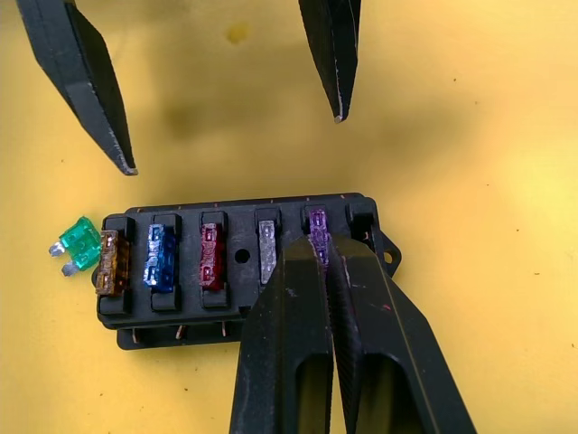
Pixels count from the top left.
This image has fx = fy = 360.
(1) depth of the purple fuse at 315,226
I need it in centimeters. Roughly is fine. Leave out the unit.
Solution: 11
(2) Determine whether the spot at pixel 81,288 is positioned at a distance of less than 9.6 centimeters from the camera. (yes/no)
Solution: no
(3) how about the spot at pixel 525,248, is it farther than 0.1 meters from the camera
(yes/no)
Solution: yes
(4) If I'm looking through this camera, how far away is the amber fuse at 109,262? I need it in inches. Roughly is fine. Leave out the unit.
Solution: 4
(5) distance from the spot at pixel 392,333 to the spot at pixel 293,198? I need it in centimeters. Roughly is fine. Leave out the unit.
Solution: 7
